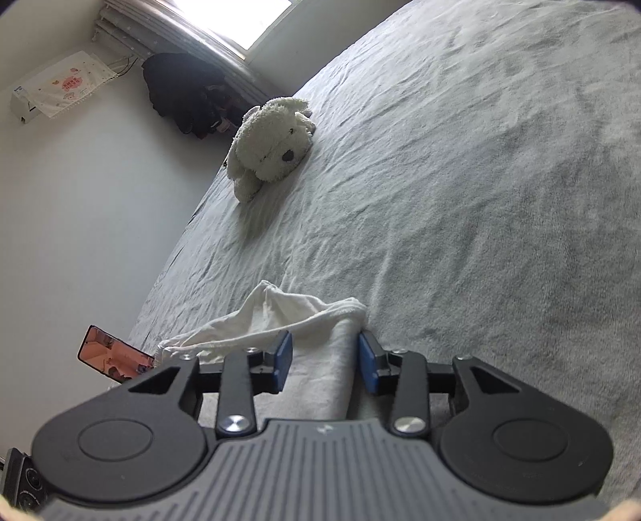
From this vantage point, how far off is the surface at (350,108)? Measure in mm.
436 millimetres
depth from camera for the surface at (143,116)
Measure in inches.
76.8 inches
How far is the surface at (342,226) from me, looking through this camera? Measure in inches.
9.7 inches
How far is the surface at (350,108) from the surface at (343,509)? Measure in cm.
49.9 centimetres
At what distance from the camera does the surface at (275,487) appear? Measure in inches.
1.6 inches
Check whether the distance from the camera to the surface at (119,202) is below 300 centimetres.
yes
